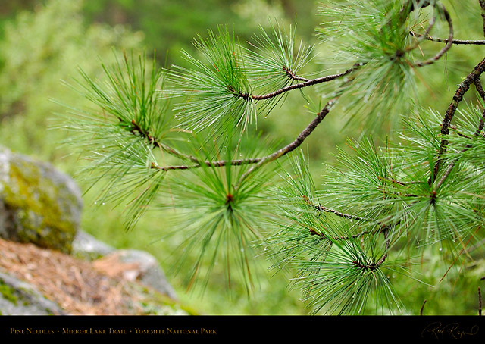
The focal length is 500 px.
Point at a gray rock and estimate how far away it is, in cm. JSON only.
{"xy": [144, 270], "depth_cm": 267.0}
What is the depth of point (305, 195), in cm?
144.6
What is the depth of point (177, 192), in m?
1.214
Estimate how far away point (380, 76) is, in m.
1.192
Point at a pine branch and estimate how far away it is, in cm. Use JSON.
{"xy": [300, 86], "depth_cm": 136.9}
